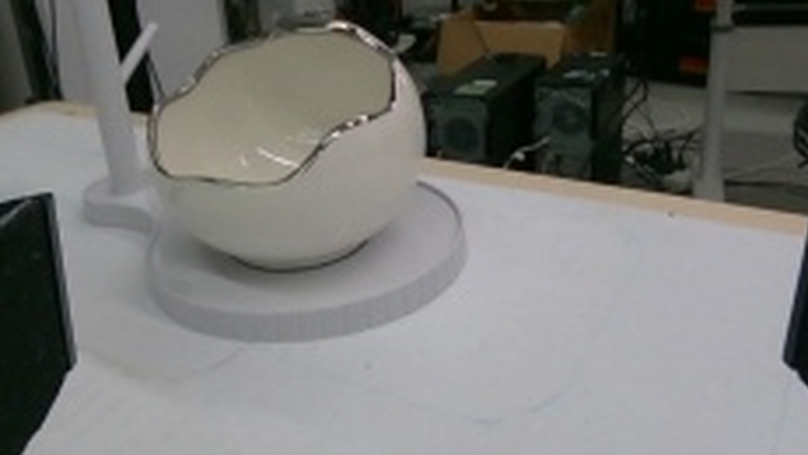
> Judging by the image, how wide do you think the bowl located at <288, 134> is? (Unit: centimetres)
About 12.3 centimetres across.
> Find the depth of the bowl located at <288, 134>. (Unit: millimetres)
Its depth is about 412 millimetres.
